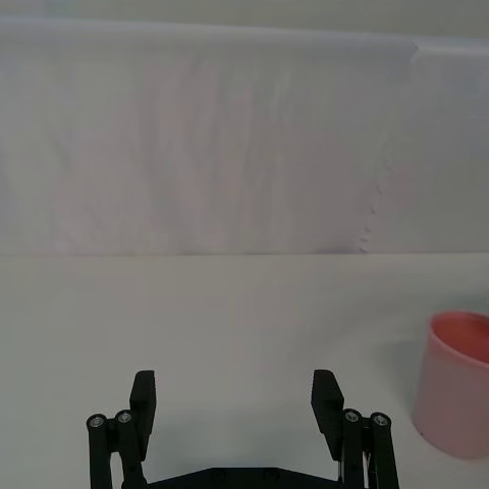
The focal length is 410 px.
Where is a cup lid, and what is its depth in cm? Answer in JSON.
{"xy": [474, 382], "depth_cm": 27.1}
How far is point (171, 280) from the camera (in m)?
0.536
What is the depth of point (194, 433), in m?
0.314
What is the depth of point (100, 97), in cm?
49.9
